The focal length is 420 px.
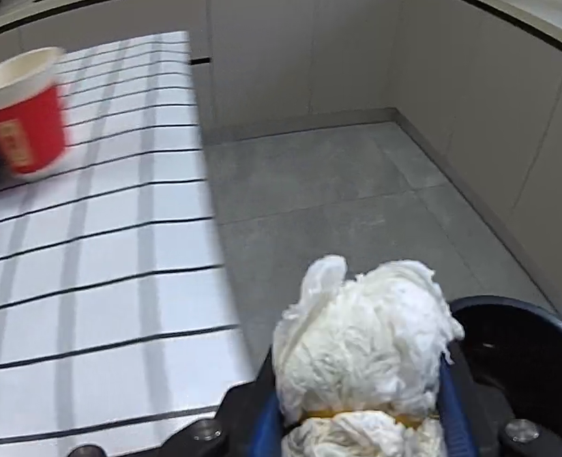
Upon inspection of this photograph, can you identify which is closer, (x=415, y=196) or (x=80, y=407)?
(x=80, y=407)

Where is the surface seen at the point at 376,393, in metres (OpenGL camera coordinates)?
(0.021, -0.038, -0.089)

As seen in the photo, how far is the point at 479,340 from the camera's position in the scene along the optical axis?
17.92 inches

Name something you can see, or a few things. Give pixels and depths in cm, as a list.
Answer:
- white grid-lined counter (33,326): 18.2 cm
- round black trash bin (551,367): 39.9 cm
- crumpled white paper towel wad (367,394): 8.9 cm

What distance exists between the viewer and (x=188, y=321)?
185 millimetres

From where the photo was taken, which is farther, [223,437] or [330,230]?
[330,230]

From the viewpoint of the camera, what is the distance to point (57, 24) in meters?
1.28

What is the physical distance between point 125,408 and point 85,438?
2.3 centimetres

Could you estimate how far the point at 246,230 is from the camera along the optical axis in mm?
1481

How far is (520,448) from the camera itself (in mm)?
62

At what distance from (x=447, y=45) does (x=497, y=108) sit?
352 mm

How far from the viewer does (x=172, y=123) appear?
0.32 metres

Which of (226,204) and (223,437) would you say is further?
(226,204)

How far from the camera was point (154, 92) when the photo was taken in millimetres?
366

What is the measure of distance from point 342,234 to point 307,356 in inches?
53.75

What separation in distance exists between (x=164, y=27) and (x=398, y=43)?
100.9 centimetres

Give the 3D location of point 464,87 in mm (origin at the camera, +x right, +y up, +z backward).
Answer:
(646, 524, -1354)

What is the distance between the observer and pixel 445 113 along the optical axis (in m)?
1.52
